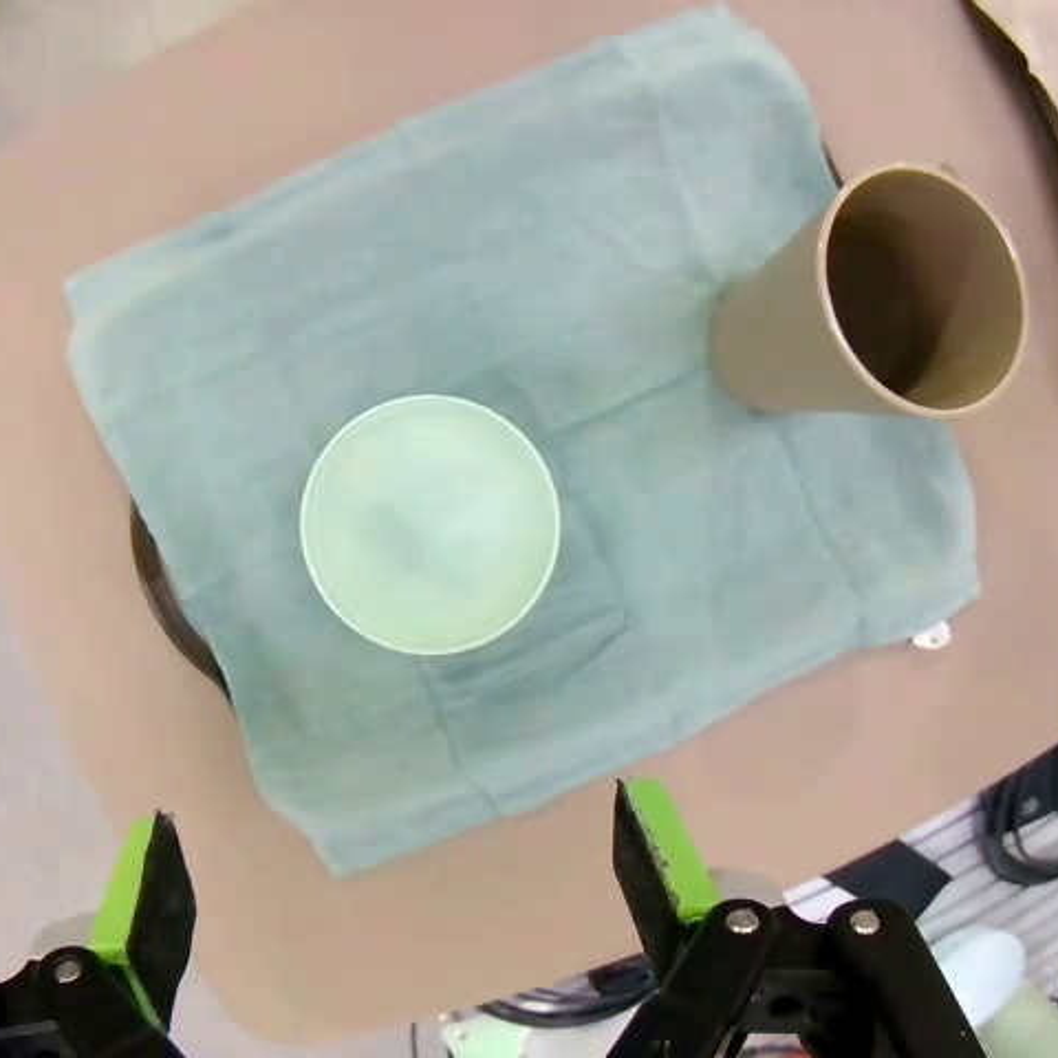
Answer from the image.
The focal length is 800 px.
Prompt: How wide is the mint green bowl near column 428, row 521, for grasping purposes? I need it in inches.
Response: 4.6 in

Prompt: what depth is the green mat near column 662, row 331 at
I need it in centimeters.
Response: 38.1 cm

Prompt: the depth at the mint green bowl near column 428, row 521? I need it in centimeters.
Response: 39.3 cm

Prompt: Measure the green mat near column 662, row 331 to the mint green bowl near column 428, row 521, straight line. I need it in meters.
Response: 0.150 m

